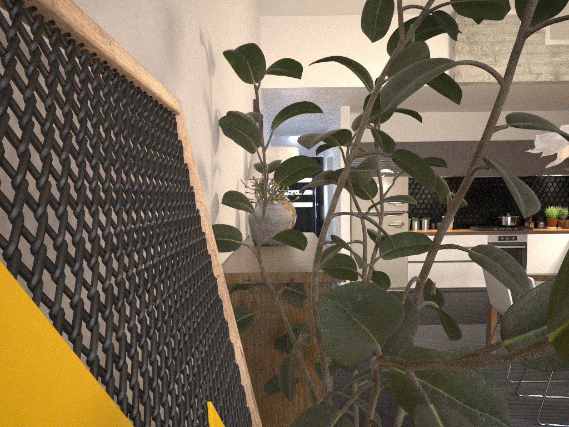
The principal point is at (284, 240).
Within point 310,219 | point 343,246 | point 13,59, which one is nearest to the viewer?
point 13,59

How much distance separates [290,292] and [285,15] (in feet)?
16.1

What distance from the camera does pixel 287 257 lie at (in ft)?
6.93

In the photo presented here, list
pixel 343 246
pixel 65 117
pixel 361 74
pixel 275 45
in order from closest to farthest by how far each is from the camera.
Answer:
pixel 65 117
pixel 343 246
pixel 361 74
pixel 275 45

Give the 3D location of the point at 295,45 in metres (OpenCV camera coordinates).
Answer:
(0.13, -2.29, 5.80)

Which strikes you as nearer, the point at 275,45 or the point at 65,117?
the point at 65,117

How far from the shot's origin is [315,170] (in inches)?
69.1

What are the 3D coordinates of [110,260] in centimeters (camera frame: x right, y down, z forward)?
(-14, 2, 40)

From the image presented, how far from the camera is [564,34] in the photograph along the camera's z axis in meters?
5.42

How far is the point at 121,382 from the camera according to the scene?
371 mm

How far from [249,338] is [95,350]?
4.78ft

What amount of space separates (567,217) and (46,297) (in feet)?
28.7

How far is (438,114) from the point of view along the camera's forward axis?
7.71m

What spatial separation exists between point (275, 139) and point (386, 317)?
10129mm

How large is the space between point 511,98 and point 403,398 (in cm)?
700

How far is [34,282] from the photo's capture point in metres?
0.28

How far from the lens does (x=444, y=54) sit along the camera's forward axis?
229 inches

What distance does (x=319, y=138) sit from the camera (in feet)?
3.95

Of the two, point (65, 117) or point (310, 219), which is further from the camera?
point (310, 219)

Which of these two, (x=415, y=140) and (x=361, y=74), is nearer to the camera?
(x=361, y=74)

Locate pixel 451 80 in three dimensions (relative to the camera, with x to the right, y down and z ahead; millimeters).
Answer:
(408, -390, 1201)

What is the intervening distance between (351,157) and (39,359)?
3.33ft

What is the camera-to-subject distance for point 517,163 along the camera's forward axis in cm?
743
